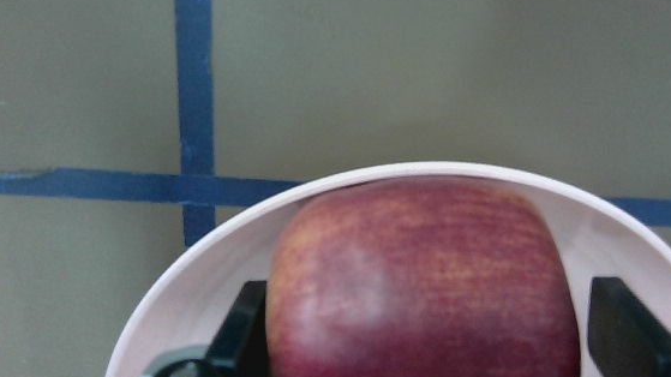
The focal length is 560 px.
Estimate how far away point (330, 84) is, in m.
0.163
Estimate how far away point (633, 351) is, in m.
0.122
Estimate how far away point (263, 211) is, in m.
0.145
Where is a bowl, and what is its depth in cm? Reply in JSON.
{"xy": [600, 241], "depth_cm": 16.7}
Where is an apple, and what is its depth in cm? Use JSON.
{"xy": [421, 327], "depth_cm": 10.8}
